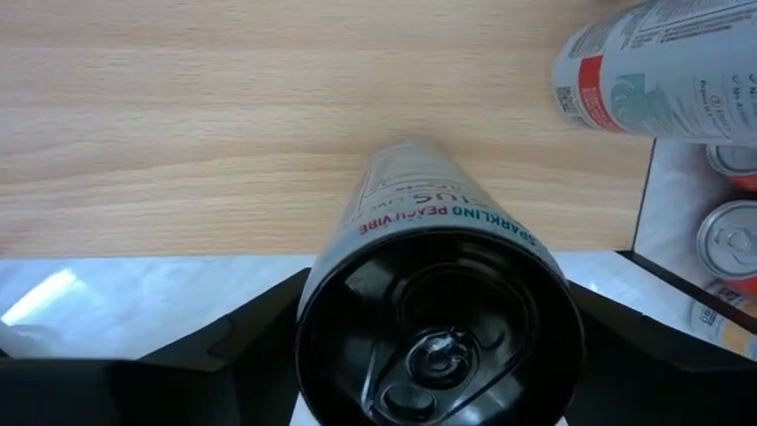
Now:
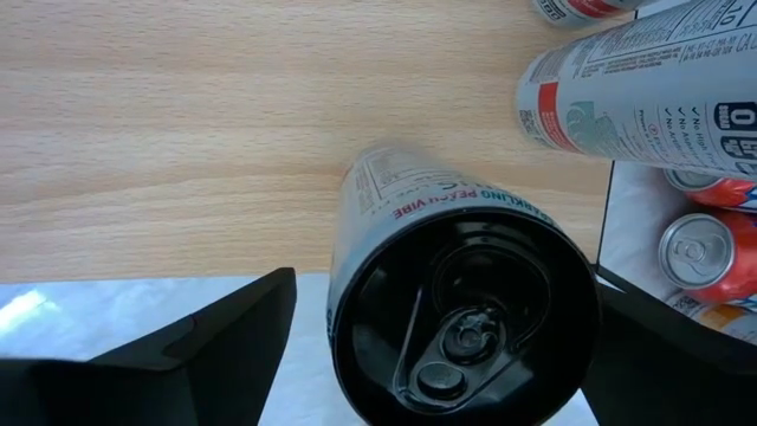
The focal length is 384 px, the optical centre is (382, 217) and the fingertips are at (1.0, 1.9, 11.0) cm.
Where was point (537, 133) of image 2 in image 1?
[575, 111]
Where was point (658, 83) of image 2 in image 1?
[725, 49]
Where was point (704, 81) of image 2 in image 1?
out of view
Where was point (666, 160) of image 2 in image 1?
[727, 135]
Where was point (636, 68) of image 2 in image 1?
[699, 33]
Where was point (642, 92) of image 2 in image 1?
[705, 61]
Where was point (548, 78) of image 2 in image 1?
[591, 51]
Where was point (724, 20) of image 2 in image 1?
out of view
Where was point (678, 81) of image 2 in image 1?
[749, 45]
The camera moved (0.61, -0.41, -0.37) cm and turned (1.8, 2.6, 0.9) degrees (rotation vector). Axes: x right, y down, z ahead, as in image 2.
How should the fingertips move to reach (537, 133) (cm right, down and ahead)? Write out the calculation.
In image 1: (575, 111)
Lens distortion: small
With the camera's turn undone = (575, 111) rotated by (-1.8, -2.6, -0.9) degrees = (551, 123)
Parallax in x = 551 - 537 = 14 px
Pixels from centre = 551 - 382 = 169 px
Depth = (focal length * move right - pixels from centre * move ahead) / parallax = (384 * 0.61 - 169 * (-0.37)) / 14 = (234.24 - (-62.53)) / 14 = 296.77 / 14 = 21.2 cm
Right of the camera = (x - centre x) * depth / focal length = (537 - 382) * 21.2 / 384 = 8.6 cm
Down from the camera = (y - centre y) * depth / focal length = (133 - 217) * 21.2 / 384 = -4.6 cm
Offset = (right, down, depth) - fingertips = (8.6, -4.6, 21.2) - (1.0, 1.9, 11.0) = (7.6, -6.5, 10.2) cm
Between the fingers? no
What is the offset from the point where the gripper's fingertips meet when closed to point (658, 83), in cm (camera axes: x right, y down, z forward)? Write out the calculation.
In image 1: (725, 49)
Lens distortion: small
With the camera's turn undone = (725, 49) rotated by (-1.8, -2.6, -0.9) degrees = (688, 64)
Parallax in x = 688 - 658 = 30 px
Pixels from centre = 688 - 382 = 306 px
Depth = (focal length * move right - pixels from centre * move ahead) / parallax = (384 * 0.61 - 306 * (-0.37)) / 30 = (234.24 - (-113.22)) / 30 = 347.46 / 30 = 11.6 cm
Right of the camera: about 8.5 cm
Down from the camera: about -4.1 cm
Offset = (right, down, depth) - fingertips = (8.5, -4.1, 11.6) - (1.0, 1.9, 11.0) = (7.5, -6.0, 0.6) cm
Between the fingers? no
